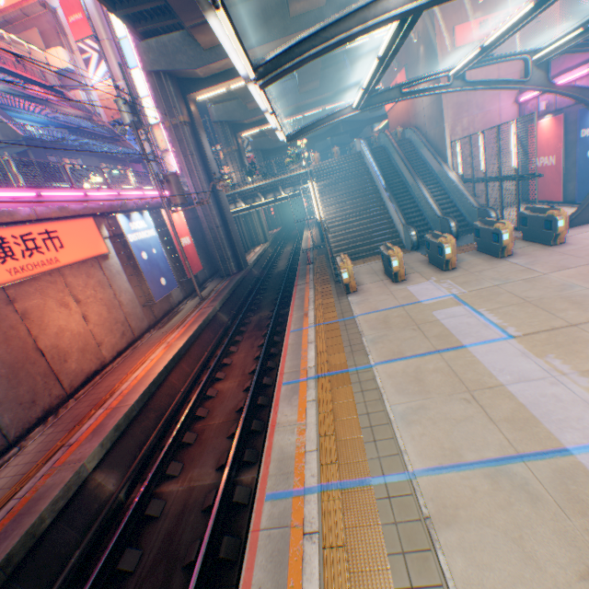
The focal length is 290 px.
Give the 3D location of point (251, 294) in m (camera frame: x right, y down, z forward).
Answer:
(-2.99, 0.03, 20.61)

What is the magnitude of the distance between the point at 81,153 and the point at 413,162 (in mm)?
29633

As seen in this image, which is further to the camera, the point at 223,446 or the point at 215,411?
the point at 215,411

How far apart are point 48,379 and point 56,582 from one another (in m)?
5.73

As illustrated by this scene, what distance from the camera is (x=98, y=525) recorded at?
6.33 m

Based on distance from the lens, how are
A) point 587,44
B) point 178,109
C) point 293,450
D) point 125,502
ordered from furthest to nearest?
point 178,109 → point 587,44 → point 125,502 → point 293,450

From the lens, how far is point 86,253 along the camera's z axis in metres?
11.6

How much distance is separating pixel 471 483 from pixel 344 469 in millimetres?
1820

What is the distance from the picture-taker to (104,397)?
375 inches

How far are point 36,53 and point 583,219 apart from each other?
182ft

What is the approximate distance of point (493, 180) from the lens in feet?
48.5

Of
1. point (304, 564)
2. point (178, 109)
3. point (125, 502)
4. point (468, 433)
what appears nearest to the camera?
point (304, 564)

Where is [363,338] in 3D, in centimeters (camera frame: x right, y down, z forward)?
(204, 128, 865)

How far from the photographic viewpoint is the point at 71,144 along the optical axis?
25.8m

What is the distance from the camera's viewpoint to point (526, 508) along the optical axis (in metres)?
3.66

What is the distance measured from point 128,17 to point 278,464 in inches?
906

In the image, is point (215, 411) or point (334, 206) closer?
point (215, 411)

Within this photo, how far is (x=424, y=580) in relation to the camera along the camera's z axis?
3314 millimetres

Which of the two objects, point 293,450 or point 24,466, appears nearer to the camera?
point 293,450

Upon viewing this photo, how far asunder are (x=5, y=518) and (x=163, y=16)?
74.5 ft

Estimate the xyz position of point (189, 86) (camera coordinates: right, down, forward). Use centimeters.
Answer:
(-705, -1388, 1970)

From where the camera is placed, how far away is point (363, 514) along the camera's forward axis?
4121 mm

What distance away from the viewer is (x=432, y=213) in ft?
54.9
